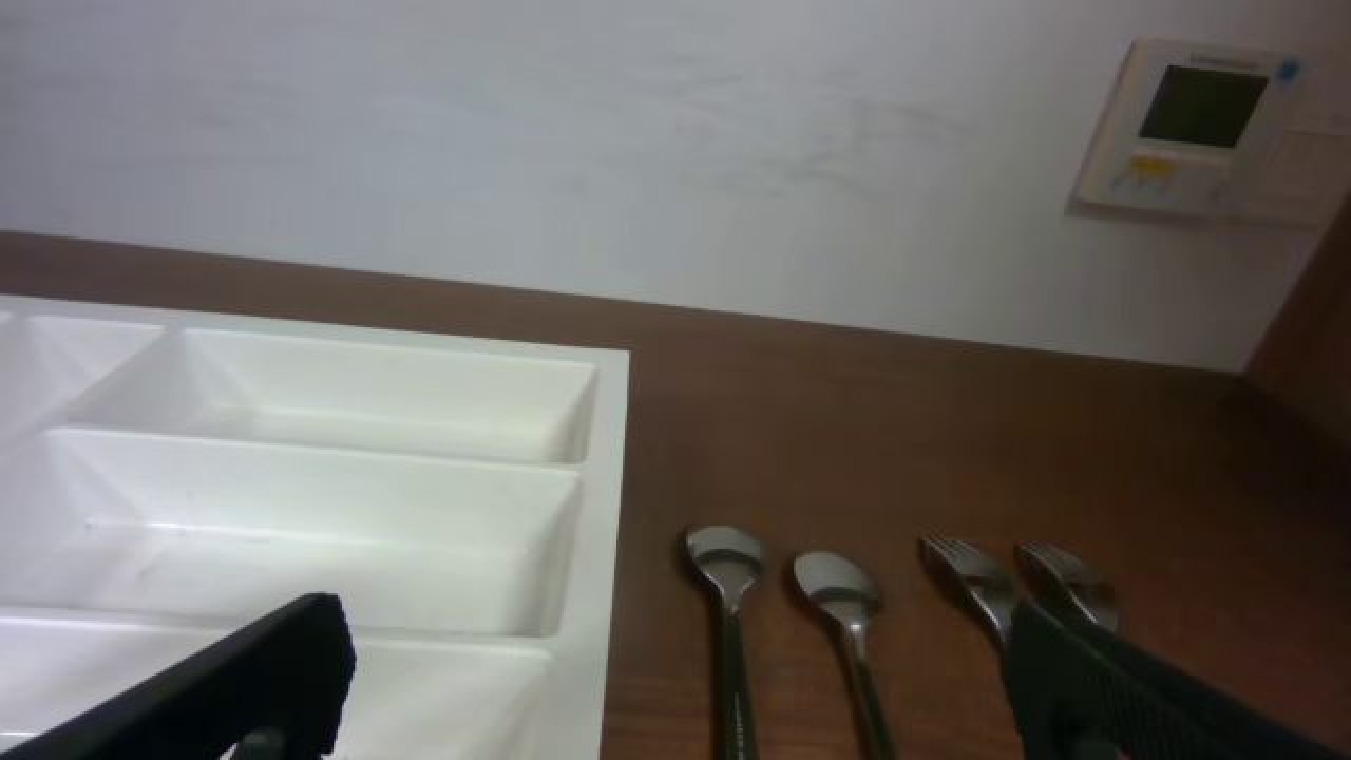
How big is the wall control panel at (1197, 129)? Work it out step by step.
Physical size ≈ 14.9 cm
Edge pixels: (1103, 118), (1277, 139)
Size in the image = √((1277 - 1103)² + (139 - 118)²) = 175 px
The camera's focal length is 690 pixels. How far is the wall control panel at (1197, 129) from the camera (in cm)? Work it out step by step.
Distance = focal length × physical size / size in the image = 690 × 14.9 / 175 = 58.7 cm
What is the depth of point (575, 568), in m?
0.26
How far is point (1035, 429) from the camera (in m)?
0.51
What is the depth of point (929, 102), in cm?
55.1
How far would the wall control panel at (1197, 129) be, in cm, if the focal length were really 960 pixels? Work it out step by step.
Distance = focal length × physical size / size in the image = 960 × 14.9 / 175 = 81.7 cm
